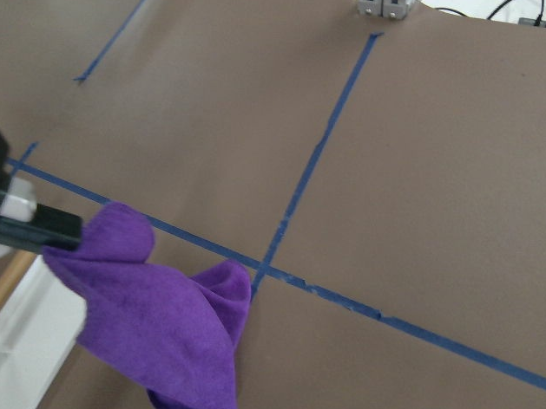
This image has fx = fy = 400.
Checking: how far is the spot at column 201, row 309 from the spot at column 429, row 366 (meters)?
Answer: 0.214 m
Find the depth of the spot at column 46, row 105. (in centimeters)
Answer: 61.6 cm
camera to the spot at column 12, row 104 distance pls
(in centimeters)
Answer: 63.4 cm
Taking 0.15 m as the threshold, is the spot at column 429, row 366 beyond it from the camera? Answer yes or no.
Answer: yes
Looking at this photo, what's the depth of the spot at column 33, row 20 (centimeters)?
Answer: 72.1 cm
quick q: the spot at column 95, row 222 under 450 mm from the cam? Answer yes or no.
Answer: yes
